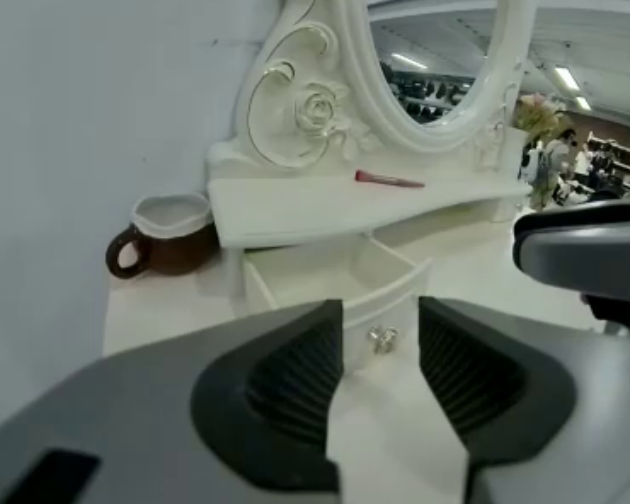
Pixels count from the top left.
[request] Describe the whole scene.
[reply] A gripper with black ridged fingertips faces a white vanity table with an oval mirror, carved rose decoration and an open small drawer. A slim red item lies on the shelf under the mirror, and a brown and white mug-like vessel stands to the left by a pale wall. In the background on the right, people and a large room with ceiling lights can be seen.
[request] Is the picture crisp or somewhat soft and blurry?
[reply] Somewhat soft and blurry.
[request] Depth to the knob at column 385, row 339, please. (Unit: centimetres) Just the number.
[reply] 20.0
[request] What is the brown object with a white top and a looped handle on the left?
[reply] It looks like a ceramic mug or small jug.
